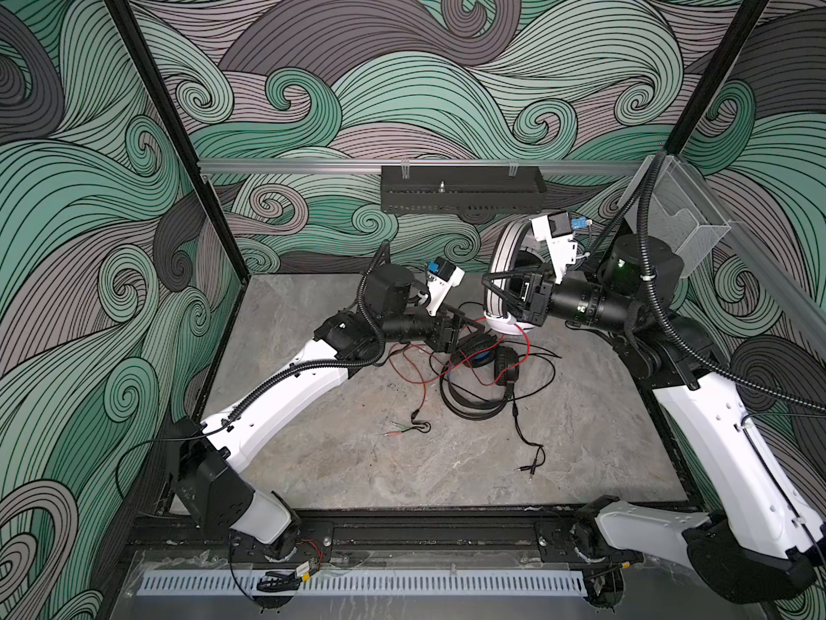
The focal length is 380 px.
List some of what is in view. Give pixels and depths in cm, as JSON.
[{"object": "black base rail", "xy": [486, 531], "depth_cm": 76.6}]
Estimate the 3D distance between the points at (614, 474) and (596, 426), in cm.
11.5
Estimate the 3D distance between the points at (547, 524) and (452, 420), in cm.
28.8
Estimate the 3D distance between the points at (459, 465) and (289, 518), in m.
0.387
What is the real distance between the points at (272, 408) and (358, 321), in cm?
18.2
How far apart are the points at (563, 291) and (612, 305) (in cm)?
5.9
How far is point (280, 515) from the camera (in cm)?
61.8
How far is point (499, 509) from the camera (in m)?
0.817
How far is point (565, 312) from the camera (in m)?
0.496
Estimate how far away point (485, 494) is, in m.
0.813
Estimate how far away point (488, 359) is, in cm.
100.6
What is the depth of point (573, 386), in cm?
98.9
